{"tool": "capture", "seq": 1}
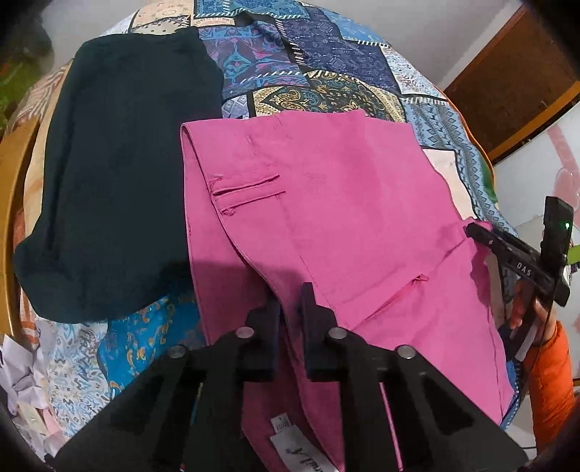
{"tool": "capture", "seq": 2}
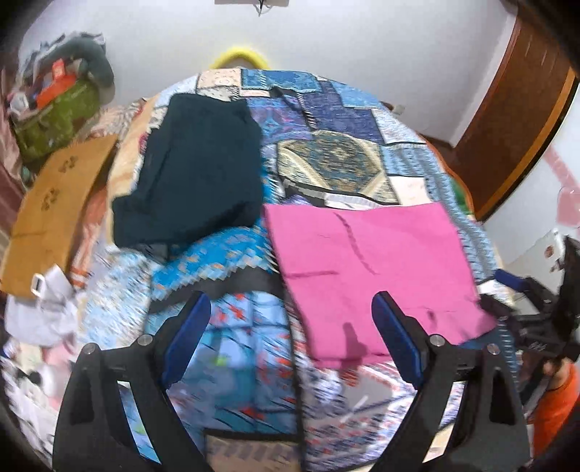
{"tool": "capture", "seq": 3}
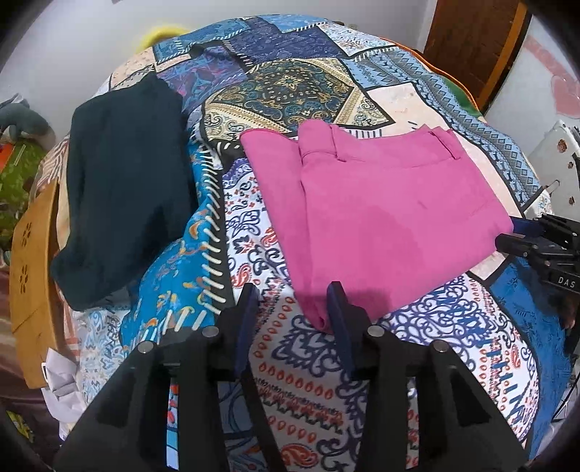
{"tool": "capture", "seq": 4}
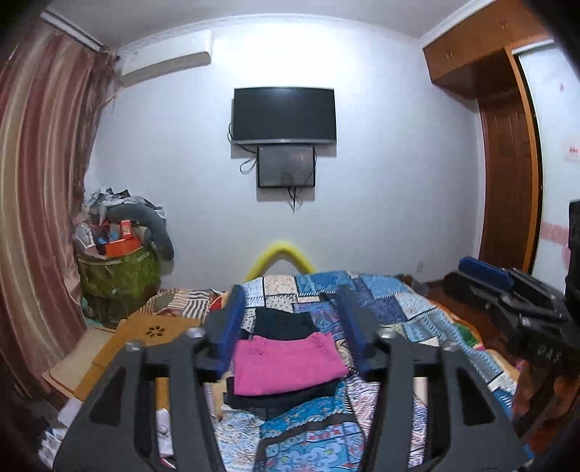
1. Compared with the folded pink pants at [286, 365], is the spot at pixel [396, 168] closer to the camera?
no
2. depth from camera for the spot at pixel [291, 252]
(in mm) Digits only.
1652
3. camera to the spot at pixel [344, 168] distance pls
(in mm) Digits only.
1585
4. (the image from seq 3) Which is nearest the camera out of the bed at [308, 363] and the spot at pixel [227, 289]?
bed at [308, 363]
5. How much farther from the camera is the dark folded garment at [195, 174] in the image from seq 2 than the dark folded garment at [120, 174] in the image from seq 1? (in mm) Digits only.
181
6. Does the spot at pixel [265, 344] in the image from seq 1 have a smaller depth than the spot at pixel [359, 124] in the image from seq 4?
yes
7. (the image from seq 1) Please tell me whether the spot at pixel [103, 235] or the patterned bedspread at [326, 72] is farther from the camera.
patterned bedspread at [326, 72]
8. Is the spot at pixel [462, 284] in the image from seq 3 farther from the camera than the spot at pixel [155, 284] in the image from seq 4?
no
